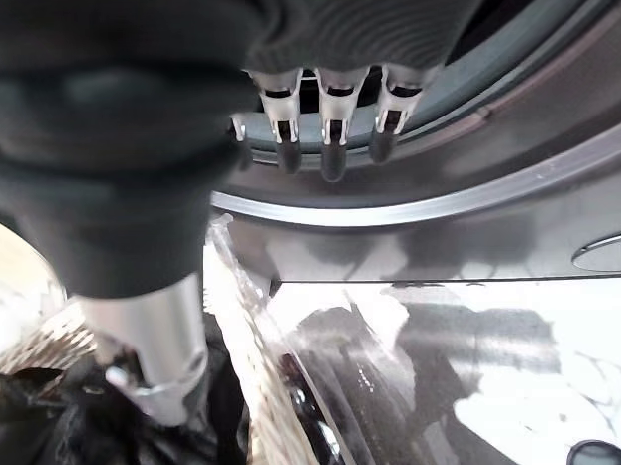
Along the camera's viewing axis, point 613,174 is 21 centimetres out.
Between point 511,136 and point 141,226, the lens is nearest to point 141,226.
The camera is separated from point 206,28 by 5 centimetres.
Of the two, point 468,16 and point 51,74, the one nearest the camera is point 51,74.
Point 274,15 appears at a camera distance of 6 centimetres.
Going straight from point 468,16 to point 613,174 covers 22 centimetres.
